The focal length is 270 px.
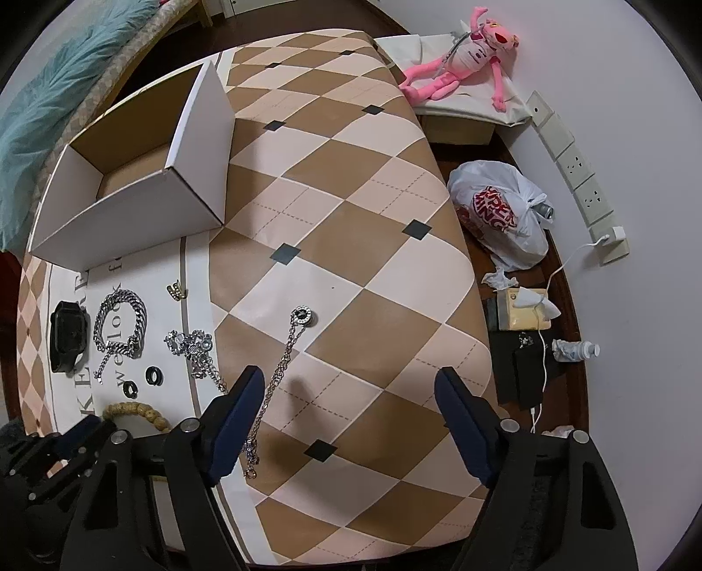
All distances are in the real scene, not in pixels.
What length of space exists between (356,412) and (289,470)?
0.056 metres

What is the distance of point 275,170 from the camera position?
0.175 m

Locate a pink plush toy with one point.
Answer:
(460,58)

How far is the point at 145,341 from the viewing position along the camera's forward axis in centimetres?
15.1

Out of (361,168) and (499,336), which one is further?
(499,336)

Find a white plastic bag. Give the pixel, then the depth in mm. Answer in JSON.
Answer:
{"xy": [499, 211], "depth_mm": 460}

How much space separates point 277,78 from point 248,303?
0.758 ft

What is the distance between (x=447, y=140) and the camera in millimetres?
596

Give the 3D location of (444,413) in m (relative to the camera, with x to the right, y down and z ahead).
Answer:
(0.040, 0.048, 0.101)

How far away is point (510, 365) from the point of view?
55.2cm

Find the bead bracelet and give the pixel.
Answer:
(133,410)

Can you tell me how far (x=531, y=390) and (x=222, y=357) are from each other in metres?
0.683

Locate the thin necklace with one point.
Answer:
[284,359]

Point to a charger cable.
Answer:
[551,276]

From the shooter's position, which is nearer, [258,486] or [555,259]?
[258,486]

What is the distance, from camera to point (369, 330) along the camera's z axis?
15.3 centimetres

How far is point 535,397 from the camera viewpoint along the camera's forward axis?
0.532m

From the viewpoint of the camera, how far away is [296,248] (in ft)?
0.534

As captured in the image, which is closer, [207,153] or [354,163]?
[207,153]

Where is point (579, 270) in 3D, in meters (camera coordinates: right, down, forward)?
(0.556, -0.069, 0.475)

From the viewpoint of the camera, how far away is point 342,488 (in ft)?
0.440

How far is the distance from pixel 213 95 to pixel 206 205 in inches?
3.60

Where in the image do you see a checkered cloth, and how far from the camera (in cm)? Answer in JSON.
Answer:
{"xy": [352, 220], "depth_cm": 16.6}
